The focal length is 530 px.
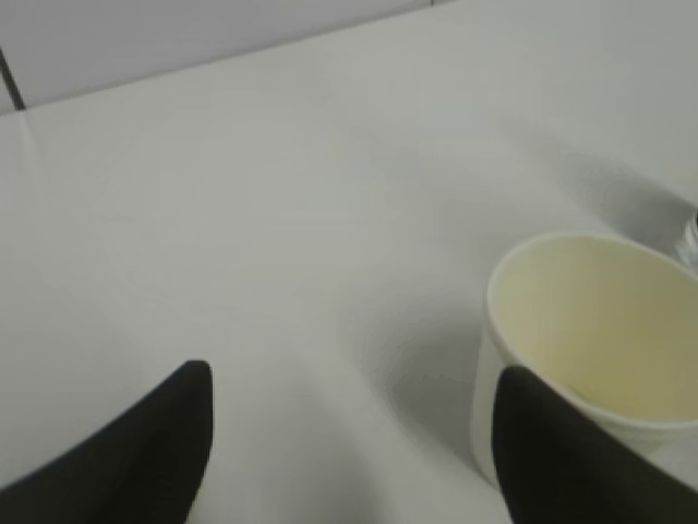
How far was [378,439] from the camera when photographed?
0.223m

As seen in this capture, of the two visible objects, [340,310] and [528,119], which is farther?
[528,119]

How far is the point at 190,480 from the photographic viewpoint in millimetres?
97

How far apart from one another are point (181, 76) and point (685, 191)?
38.3 cm

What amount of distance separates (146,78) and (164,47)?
0.096ft

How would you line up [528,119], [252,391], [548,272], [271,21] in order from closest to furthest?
[548,272]
[252,391]
[528,119]
[271,21]

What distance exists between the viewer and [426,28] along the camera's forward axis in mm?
529

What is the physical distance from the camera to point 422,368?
24.4 centimetres

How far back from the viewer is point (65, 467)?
0.235ft

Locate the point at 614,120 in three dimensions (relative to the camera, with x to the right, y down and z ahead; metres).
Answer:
(0.198, -0.092, 0.403)

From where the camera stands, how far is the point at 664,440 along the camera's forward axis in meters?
0.149

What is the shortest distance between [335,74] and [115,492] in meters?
0.423

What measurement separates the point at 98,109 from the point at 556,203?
1.113 feet

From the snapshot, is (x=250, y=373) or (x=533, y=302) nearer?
(x=533, y=302)

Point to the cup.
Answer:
[594, 329]

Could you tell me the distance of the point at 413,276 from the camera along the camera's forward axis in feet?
0.931

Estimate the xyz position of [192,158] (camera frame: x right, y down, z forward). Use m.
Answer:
(-0.107, -0.058, 0.367)

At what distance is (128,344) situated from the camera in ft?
0.850
